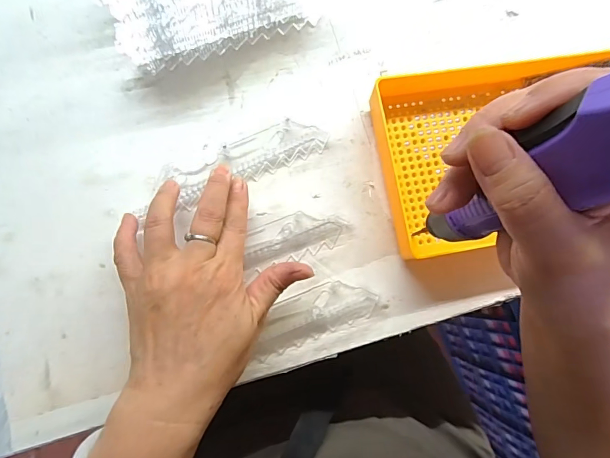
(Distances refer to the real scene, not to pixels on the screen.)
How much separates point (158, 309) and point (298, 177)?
15.4 centimetres

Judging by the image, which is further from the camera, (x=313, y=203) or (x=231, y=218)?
(x=313, y=203)

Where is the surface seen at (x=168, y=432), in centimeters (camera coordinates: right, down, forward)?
(-7.8, 11.7, 23.6)

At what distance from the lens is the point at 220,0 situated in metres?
0.330

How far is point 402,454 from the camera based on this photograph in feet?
1.193

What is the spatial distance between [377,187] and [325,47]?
136 mm

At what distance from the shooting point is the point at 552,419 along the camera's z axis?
27.0 centimetres

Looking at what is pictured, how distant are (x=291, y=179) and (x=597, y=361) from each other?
240 mm

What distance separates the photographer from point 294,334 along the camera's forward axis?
1.060 feet

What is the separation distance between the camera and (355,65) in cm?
36.3

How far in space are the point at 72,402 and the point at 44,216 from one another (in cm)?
14.3

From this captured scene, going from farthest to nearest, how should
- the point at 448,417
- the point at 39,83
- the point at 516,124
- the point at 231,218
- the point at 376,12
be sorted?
1. the point at 448,417
2. the point at 376,12
3. the point at 39,83
4. the point at 231,218
5. the point at 516,124

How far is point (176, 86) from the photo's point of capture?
34.8cm

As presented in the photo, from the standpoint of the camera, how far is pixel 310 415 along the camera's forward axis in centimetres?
36.0

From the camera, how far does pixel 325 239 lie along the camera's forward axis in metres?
0.337

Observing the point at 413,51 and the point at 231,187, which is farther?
the point at 413,51

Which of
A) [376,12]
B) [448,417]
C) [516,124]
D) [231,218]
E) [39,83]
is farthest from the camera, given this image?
[448,417]

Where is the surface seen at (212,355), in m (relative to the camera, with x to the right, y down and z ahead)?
(-0.058, 0.078, 0.256)

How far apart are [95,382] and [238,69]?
0.276 m

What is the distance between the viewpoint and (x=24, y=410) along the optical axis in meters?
0.302

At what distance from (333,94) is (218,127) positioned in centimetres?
10.5

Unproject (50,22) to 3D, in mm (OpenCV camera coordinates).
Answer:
(-215, -175, 346)

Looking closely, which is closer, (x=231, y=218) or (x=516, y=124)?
(x=516, y=124)
